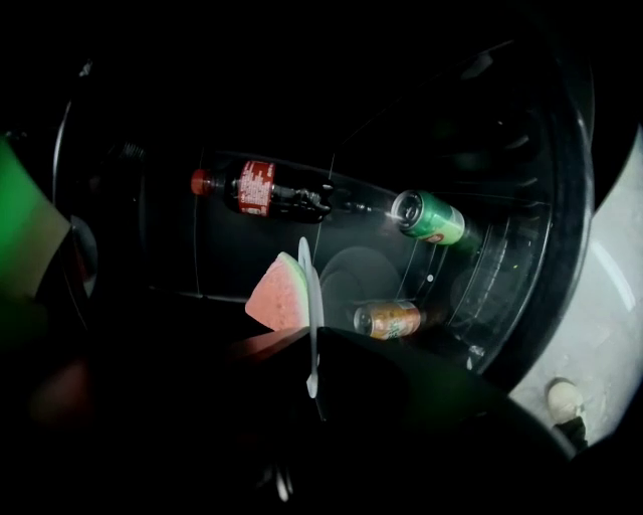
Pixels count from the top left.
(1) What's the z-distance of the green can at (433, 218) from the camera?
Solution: Looks like 16.6 cm.
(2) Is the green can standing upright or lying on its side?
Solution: The green can is lying on its side.
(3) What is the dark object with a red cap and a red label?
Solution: A bottle of cola
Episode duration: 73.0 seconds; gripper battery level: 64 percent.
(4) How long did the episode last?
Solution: 73.0 seconds
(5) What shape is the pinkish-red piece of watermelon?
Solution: A triangular wedge
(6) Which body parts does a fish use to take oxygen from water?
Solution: A fish uses its gills to take oxygen from water.
